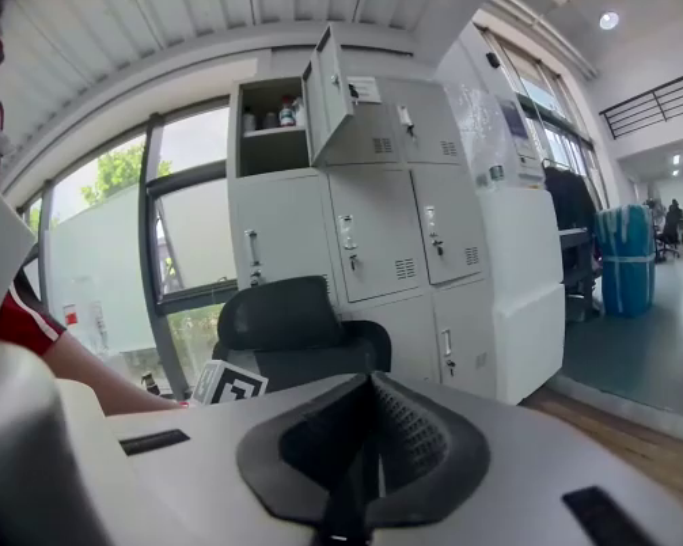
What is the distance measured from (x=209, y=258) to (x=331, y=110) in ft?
4.29

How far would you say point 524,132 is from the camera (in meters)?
1.35

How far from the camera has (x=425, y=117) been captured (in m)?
0.70

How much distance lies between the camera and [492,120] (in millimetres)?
1290

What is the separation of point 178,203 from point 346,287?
4.952ft

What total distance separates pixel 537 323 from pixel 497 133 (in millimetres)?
1637

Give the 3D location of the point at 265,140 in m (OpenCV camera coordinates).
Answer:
(-0.304, -0.508, 0.708)

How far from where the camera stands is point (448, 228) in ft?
2.31

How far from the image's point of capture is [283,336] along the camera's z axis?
50.6 centimetres

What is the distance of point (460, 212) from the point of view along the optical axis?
2.346 feet

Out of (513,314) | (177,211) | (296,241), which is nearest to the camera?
(296,241)

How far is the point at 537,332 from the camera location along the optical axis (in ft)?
2.32

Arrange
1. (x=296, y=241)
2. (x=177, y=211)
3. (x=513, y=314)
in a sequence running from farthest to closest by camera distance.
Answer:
(x=177, y=211) → (x=513, y=314) → (x=296, y=241)

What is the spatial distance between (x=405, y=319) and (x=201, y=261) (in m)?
1.41

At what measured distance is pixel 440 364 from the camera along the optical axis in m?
0.71

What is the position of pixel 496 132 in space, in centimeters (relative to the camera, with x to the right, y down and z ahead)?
(130.8, -123.6, 128.8)

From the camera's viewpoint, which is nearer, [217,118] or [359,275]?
[359,275]

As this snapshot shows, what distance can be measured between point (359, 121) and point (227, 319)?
79.0 cm

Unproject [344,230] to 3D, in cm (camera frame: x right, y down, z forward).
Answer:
(0.7, -13.6, 65.2)

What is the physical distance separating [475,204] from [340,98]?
0.66 metres

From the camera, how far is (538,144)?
68.23 inches

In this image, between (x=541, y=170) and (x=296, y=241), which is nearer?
(x=296, y=241)

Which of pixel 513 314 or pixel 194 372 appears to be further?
pixel 194 372
